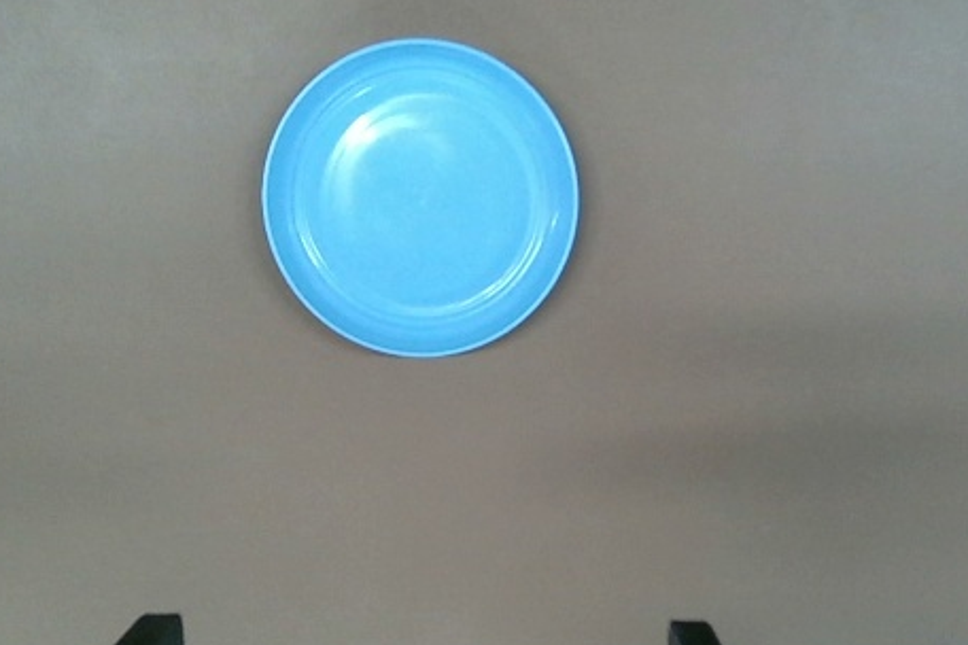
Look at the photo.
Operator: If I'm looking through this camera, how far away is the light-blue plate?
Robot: 53.9 centimeters
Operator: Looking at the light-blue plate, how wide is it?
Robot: 20.1 centimeters
